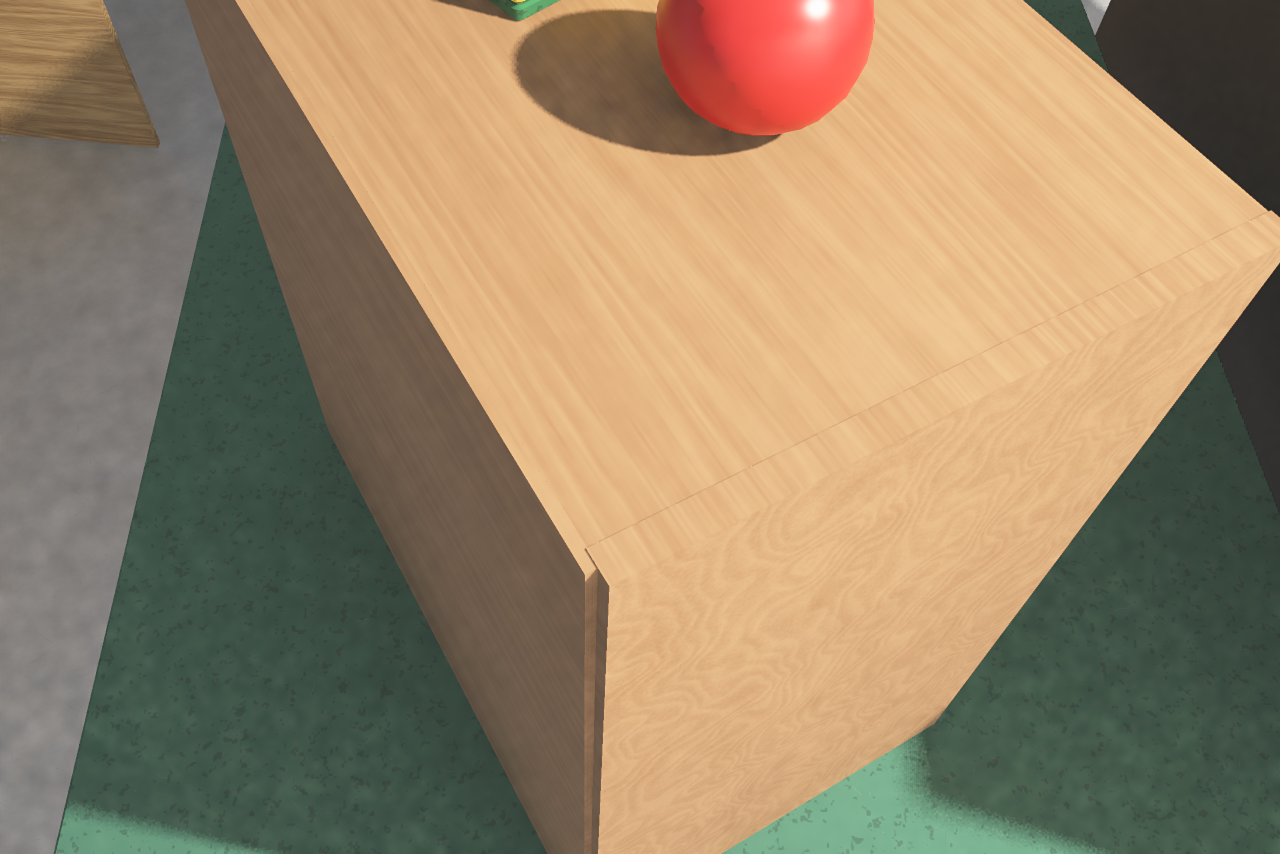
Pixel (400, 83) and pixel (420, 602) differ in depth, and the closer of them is pixel (400, 83).
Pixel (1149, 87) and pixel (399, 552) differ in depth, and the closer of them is pixel (399, 552).
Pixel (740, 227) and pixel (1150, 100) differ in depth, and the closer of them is pixel (740, 227).
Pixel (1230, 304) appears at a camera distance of 14 inches.
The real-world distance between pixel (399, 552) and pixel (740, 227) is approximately 17 inches.
